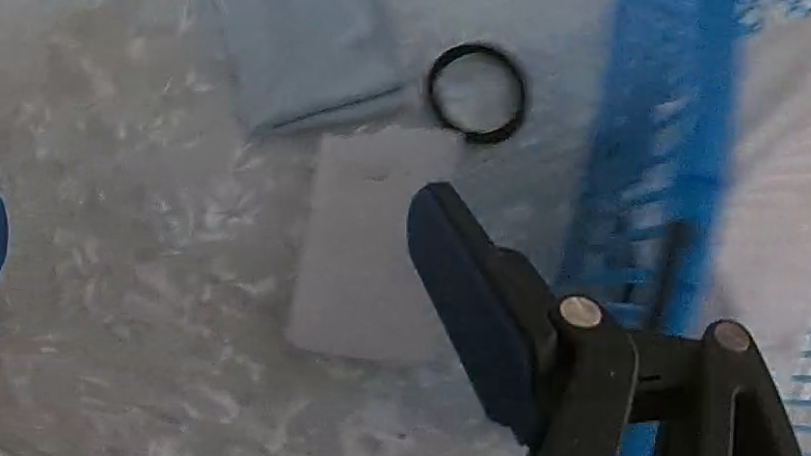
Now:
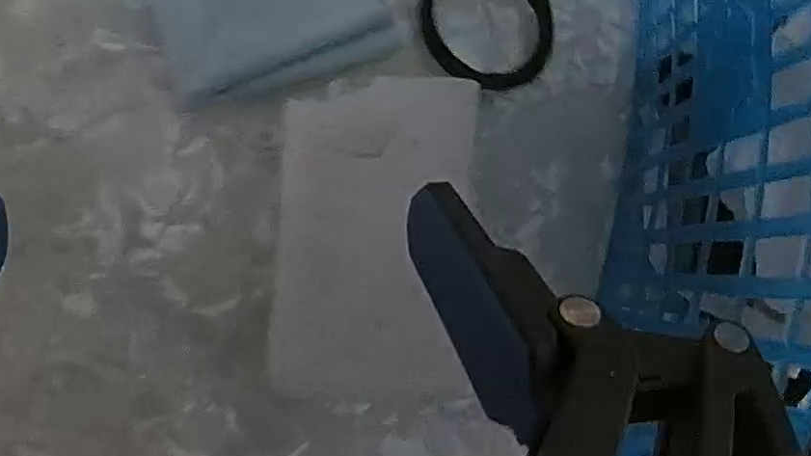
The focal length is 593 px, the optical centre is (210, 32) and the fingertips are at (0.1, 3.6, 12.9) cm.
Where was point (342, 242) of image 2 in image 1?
[354, 243]
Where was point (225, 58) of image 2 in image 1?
[283, 102]
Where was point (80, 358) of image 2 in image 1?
[145, 314]
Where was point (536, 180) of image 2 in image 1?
[505, 216]
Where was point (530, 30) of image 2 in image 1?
[511, 102]
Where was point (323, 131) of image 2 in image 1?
[347, 159]
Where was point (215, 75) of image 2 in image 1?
[275, 113]
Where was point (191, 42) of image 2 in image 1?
[260, 89]
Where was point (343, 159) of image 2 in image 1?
[359, 180]
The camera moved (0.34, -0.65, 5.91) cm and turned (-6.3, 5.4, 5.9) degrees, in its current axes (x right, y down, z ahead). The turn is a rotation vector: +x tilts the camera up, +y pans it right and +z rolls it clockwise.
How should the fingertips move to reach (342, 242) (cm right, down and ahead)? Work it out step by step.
In image 1: (354, 243)
Lens distortion: noticeable, but triangulation still works here
Without the rotation = (354, 243) rotated by (6.3, -5.4, -5.9) degrees = (309, 157)
Parallax in y = 157 - 242 = -85 px
Pixels from centre = 157 - 32 = 125 px
Depth = (focal length · move down - pixels from centre · move ahead) / parallax = (593 · (-0.65) - 125 · 5.91) / (-85) = (-385.45 - 738.75) / (-85) = -1124.2 / (-85) = 13.2 cm
Right of the camera ≈ 3.1 cm
Down from the camera ≈ 5.0 cm
Offset = (right, down, depth) - fingertips = (3.1, 5.0, 13.2) - (0.1, 3.6, 12.9) = (3.0, 1.4, 0.3) cm
Between the fingers? maybe
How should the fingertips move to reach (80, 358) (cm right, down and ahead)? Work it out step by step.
In image 1: (145, 314)
Lens distortion: too large to triangulate
Estimated depth ≈ 13.7 cm
Right of the camera ≈ -3.4 cm
Down from the camera ≈ 8.6 cm
Offset = (right, down, depth) - fingertips = (-3.4, 8.6, 13.7) - (0.1, 3.6, 12.9) = (-3.5, 5.0, 0.8) cm
Between the fingers? no
